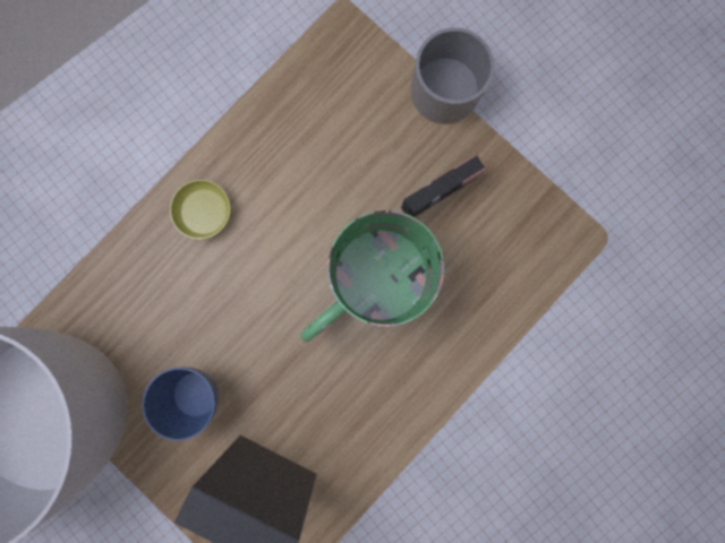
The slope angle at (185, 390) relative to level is 0°.
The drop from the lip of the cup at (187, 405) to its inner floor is 0.040m.
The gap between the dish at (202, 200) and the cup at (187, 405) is 0.108m.
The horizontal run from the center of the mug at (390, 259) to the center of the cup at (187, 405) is 0.190m.
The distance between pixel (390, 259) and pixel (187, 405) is 0.215m.
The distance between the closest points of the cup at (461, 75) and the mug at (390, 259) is 0.105m.
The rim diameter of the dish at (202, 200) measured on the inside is 0.050m.
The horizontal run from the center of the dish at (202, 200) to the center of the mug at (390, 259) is 0.167m.
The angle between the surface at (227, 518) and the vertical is 90°.
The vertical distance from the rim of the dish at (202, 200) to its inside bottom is 0.010m.
